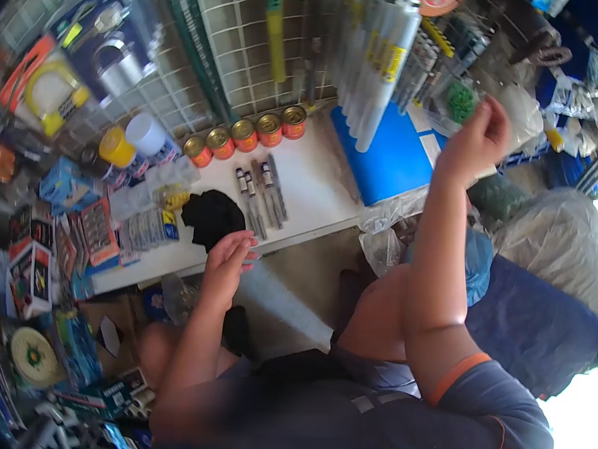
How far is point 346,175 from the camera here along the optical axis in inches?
20.31

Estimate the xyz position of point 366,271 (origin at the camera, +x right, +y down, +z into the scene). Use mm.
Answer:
(252, 176, 883)

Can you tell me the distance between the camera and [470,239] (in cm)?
61.2

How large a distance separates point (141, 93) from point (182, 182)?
0.706 ft

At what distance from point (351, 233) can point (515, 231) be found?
2.054 ft

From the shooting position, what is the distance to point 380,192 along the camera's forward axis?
476 millimetres

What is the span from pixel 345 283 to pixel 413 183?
48.8 cm

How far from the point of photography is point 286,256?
34.18 inches

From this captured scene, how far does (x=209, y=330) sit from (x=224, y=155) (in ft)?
1.22

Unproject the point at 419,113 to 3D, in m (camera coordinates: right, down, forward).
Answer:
(0.284, -0.266, 0.492)

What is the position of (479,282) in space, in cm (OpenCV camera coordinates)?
(50.7, 16.8, 54.2)

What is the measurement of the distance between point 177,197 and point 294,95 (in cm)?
36.2

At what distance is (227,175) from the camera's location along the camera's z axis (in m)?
0.53

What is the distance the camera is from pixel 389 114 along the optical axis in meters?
0.48

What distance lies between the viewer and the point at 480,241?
587 millimetres

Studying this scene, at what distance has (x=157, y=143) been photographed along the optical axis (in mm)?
391

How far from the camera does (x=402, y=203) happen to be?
50.9 centimetres
